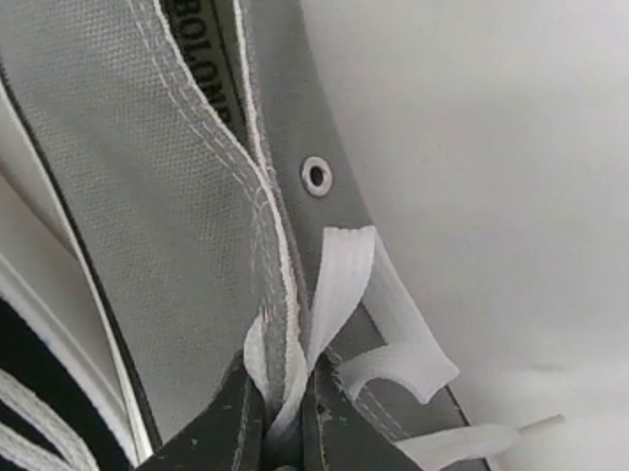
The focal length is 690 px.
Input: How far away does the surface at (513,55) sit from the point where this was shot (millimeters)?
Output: 188
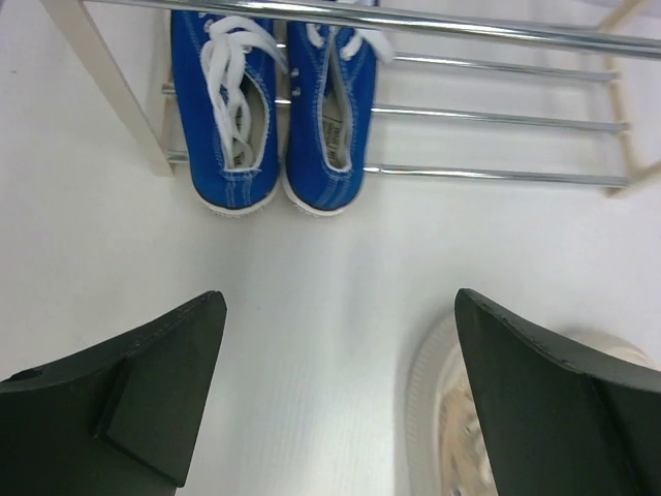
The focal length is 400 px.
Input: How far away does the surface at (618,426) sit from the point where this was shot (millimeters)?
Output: 62
